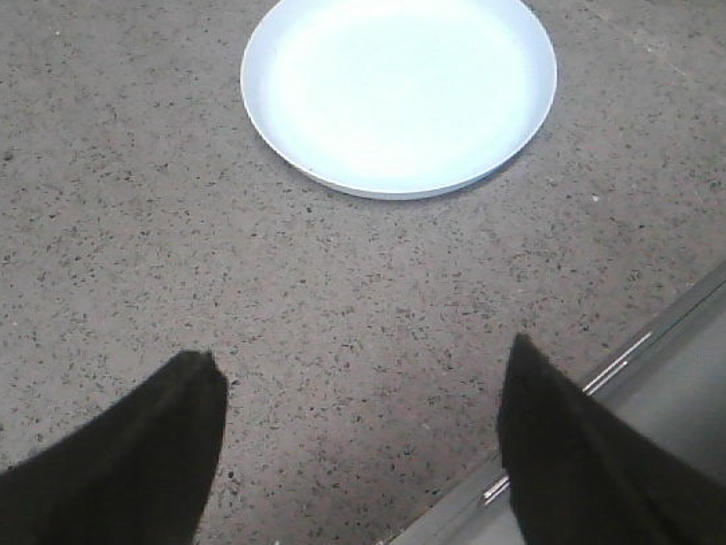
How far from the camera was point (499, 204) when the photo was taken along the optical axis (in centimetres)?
35.6

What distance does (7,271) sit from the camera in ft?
1.147

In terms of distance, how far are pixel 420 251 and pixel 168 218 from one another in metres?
0.140

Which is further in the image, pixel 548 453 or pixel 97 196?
pixel 97 196

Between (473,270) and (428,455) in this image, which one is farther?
(473,270)

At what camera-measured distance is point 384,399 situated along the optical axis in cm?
30.8

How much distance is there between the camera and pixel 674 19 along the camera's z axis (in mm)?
417

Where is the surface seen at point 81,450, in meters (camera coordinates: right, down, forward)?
(-0.035, 0.022, 0.082)

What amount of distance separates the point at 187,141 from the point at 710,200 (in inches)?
11.55

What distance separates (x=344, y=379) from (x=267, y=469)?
0.052m

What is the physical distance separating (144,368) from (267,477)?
0.268 feet

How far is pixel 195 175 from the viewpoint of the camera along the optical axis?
374 millimetres

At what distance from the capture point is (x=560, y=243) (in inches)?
13.51

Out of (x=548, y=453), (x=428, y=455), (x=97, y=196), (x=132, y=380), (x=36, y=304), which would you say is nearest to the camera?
(x=548, y=453)

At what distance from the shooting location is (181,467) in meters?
0.101

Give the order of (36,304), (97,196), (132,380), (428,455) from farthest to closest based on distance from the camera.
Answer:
(97,196) → (36,304) → (132,380) → (428,455)

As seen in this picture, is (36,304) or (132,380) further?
(36,304)

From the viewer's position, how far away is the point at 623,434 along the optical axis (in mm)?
89

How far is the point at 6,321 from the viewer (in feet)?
1.102

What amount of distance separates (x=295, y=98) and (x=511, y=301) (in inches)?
6.95

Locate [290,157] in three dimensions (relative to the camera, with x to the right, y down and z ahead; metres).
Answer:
(-0.040, -0.063, 0.357)

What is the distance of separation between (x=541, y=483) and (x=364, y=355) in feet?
0.718

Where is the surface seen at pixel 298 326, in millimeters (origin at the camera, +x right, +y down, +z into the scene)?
(-32, 27, 327)
